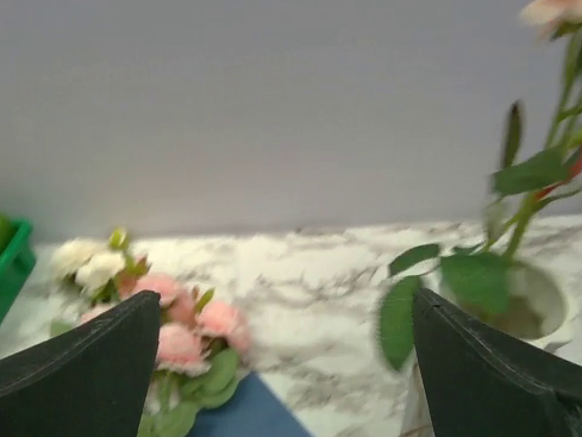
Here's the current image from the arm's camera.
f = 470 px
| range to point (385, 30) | 47.6 cm |
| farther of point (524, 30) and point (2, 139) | point (2, 139) |
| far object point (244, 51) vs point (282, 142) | point (282, 142) |
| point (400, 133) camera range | 55.6 cm |
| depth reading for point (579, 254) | 57.5 cm |
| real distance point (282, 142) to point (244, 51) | 11.6 cm |
